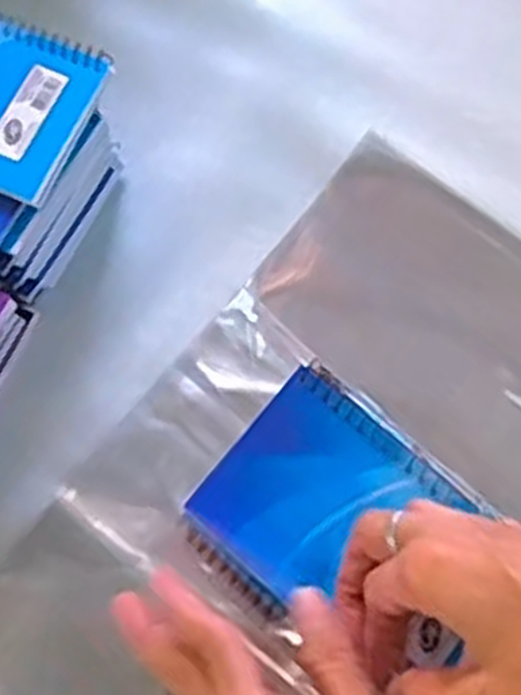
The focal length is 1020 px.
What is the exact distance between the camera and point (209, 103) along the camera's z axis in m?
0.557

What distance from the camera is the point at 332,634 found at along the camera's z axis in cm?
41.1

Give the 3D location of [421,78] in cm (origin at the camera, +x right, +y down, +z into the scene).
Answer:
(9.0, -15.0, 56.1)

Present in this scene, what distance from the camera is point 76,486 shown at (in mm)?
496

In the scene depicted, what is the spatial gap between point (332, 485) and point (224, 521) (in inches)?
1.90

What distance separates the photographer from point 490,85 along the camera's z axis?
1.846ft

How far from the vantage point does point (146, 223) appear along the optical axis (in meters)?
0.545

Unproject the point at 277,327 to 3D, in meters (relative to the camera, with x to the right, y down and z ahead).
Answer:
(0.008, -0.011, 0.518)

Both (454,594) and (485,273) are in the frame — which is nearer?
(454,594)

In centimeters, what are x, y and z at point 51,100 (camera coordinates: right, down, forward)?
(-9.9, -11.7, 47.0)

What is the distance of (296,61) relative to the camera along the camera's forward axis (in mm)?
562

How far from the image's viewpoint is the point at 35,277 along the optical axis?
504 millimetres

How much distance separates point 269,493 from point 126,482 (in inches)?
3.47

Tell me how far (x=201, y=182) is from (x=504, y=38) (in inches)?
7.66

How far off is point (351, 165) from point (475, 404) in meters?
0.138

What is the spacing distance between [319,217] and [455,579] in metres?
0.232

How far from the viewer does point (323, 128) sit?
1.811ft

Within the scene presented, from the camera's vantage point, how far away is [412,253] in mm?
535

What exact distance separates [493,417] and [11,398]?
0.237 meters
